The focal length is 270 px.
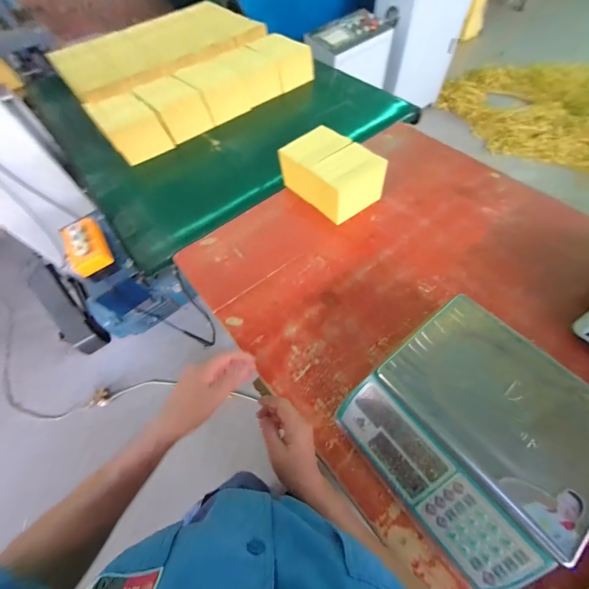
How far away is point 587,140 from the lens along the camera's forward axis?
186.3 centimetres

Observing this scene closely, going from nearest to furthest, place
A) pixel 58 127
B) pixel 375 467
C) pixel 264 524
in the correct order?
pixel 264 524 < pixel 375 467 < pixel 58 127

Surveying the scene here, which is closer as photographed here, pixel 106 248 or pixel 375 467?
pixel 375 467

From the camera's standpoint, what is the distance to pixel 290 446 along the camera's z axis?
1.224 feet

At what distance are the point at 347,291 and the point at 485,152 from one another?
7.383 feet

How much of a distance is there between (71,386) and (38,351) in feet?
0.797

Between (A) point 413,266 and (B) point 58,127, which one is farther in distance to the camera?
(B) point 58,127

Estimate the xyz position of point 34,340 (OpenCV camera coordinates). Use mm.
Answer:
(-1360, 238, 1413)

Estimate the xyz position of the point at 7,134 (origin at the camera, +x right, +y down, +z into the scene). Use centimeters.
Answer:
(-89.0, -49.4, 83.7)

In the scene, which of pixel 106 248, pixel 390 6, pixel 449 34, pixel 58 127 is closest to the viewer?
pixel 106 248

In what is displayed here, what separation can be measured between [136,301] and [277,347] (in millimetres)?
446

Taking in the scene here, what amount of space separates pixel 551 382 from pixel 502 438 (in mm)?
117

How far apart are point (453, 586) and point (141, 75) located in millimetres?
1522

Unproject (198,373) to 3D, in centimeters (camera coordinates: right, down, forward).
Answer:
(-12.0, 9.9, 33.8)

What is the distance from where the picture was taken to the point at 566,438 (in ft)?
1.211

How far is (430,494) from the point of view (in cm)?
39.0

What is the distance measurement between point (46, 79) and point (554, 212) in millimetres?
2090

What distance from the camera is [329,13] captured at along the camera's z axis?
2.048 meters

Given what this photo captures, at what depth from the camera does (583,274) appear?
587 millimetres

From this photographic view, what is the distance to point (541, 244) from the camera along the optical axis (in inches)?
25.19

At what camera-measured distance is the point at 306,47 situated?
1034 millimetres

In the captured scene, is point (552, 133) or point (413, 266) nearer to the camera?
point (413, 266)

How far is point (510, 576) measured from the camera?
0.342m
